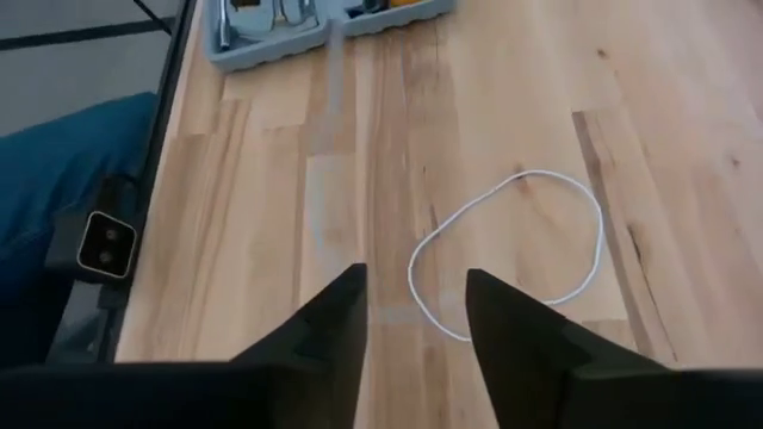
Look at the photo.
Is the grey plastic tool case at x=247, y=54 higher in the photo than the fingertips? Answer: Yes
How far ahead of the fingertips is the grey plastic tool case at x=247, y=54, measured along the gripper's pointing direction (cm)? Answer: 28.8 centimetres
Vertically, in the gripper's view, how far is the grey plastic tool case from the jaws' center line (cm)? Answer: 7.2 centimetres up
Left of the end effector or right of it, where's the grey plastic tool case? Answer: Left
